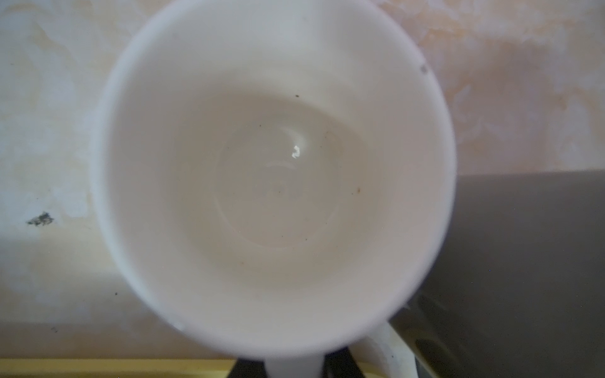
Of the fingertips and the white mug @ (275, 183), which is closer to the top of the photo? the white mug @ (275, 183)
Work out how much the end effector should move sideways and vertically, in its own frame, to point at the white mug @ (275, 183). 1.0 cm to the left, 2.7 cm up
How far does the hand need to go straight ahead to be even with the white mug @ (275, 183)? 5.3 cm
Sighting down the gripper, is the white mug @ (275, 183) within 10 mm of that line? no
